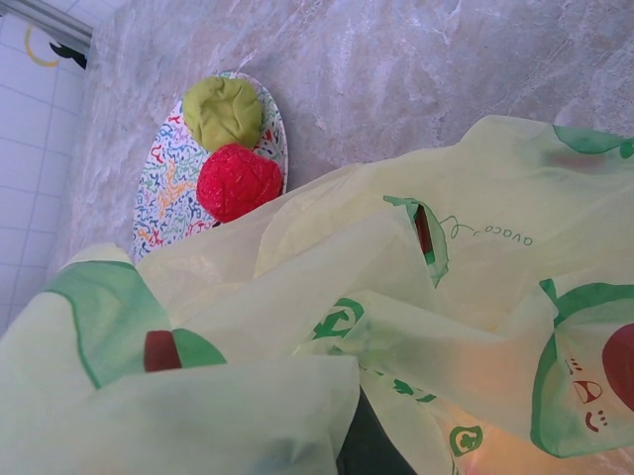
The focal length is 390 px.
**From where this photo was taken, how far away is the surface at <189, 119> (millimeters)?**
317 millimeters

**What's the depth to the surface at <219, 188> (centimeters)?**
28.4 centimeters

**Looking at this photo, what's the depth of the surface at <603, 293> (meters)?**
0.168 meters

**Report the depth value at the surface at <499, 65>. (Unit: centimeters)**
23.1 centimeters

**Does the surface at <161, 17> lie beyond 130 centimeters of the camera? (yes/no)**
no

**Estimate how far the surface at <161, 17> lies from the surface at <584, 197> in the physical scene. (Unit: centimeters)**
57.8 centimeters

